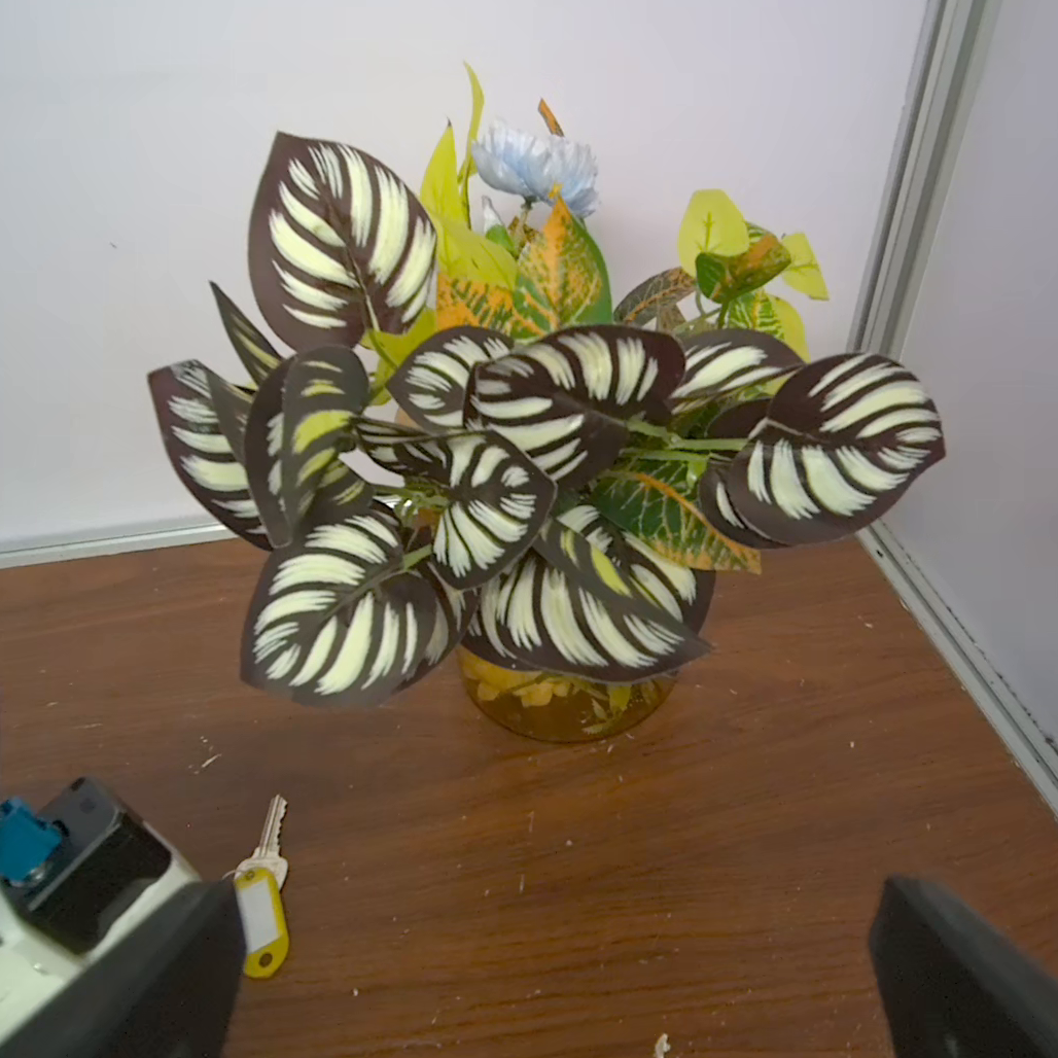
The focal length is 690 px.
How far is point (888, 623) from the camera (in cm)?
46.3
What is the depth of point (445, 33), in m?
0.411
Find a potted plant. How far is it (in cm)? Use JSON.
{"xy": [501, 489], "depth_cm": 18.5}
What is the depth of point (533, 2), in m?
0.410
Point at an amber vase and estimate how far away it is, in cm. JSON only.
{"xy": [556, 708], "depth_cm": 39.1}
